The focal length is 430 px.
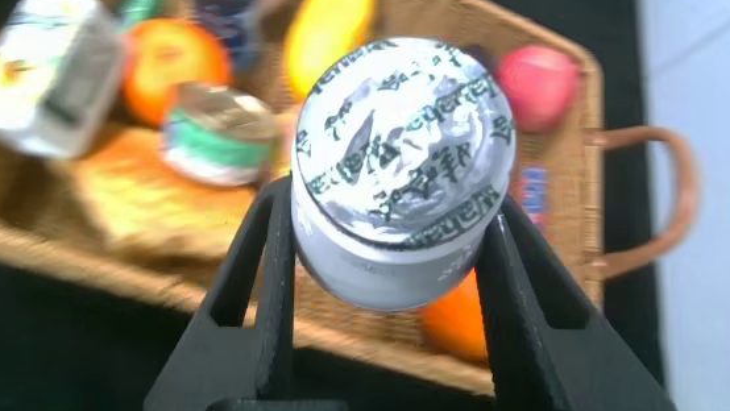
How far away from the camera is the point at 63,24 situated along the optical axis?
0.729 feet

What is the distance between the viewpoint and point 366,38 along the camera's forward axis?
35.2cm

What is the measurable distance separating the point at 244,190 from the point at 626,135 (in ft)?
0.938

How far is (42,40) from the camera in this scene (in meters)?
0.218

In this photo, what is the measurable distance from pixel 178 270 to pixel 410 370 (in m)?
0.163

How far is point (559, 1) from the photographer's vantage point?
20.87 inches

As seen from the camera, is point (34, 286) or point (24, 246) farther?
point (34, 286)

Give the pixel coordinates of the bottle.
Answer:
[401,156]

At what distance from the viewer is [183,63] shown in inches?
10.84

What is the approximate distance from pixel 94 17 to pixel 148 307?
17.5 cm

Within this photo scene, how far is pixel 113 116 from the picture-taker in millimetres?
268

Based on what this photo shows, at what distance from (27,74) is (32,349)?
0.158m

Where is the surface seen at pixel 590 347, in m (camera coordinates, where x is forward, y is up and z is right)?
(0.077, -0.025, 0.040)

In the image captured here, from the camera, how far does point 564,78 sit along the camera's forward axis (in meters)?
0.371

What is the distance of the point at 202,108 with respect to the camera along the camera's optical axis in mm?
246

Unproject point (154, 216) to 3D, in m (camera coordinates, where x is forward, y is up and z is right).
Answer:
(0.236, -0.006, -0.118)

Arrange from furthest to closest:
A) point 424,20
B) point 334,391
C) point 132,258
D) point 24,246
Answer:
point 424,20 > point 334,391 > point 132,258 > point 24,246

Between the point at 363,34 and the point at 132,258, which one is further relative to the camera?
the point at 363,34
